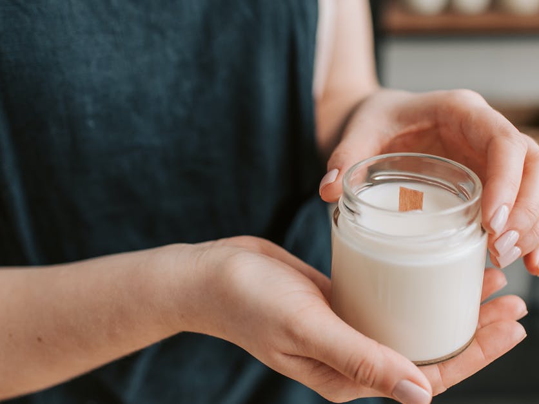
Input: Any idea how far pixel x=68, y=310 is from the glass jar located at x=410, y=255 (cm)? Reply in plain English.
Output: roughly 15.5 cm
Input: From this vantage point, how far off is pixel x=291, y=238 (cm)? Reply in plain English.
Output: 47.4 cm or so.
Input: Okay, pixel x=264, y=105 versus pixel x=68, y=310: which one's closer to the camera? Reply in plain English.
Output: Pixel x=68, y=310, by the look of it.
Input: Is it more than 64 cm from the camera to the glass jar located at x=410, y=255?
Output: Nope.
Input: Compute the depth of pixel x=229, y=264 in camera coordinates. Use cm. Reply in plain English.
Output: Approximately 36.3 cm.
